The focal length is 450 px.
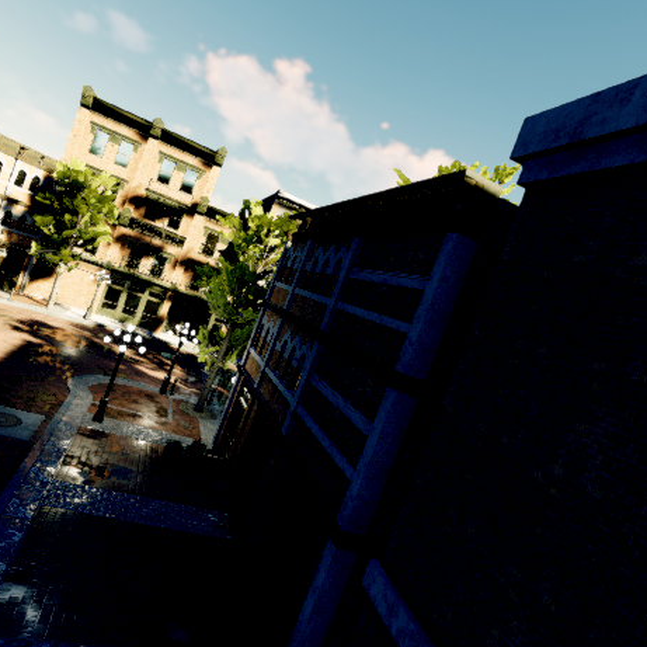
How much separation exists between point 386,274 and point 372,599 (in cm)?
580

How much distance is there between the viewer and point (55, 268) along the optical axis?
32.0 metres

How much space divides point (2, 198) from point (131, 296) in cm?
1057

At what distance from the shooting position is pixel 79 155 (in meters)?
31.4

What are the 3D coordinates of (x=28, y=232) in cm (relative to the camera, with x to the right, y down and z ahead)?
(-2071, -639, 2999)

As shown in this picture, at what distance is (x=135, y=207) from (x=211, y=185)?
599 cm

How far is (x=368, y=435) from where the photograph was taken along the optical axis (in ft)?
26.8

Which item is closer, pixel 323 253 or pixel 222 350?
pixel 323 253

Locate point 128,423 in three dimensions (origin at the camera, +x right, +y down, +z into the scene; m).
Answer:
(-7.50, 3.79, 16.78)

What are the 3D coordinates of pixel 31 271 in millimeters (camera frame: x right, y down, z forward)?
(-21312, -3785, 31247)

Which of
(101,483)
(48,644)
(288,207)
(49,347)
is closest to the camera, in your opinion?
(48,644)

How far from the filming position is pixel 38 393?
16.5 metres

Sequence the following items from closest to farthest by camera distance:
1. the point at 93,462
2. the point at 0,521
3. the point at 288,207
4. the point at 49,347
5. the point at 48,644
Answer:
the point at 48,644 → the point at 0,521 → the point at 93,462 → the point at 49,347 → the point at 288,207

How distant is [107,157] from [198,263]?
10.1 meters

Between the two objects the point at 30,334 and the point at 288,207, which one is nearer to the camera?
the point at 30,334

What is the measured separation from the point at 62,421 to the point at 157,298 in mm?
21135

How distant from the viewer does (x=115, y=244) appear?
1296 inches

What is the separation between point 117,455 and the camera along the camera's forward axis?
14.2 m

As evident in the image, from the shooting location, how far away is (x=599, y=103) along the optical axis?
557 centimetres

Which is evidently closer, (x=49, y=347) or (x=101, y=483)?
(x=101, y=483)

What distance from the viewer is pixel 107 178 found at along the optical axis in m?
30.0

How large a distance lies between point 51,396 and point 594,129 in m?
18.4

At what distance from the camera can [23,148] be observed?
27.5 meters
